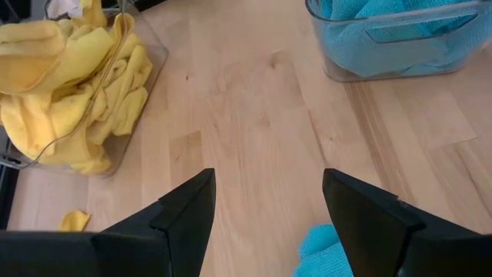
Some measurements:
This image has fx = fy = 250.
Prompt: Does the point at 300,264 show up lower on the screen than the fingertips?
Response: yes

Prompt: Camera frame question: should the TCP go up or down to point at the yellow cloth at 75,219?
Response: down

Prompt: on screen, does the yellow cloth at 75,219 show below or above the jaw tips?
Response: below

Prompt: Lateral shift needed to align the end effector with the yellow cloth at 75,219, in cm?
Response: left: 25.0 cm

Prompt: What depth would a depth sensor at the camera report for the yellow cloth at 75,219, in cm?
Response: 34.3 cm

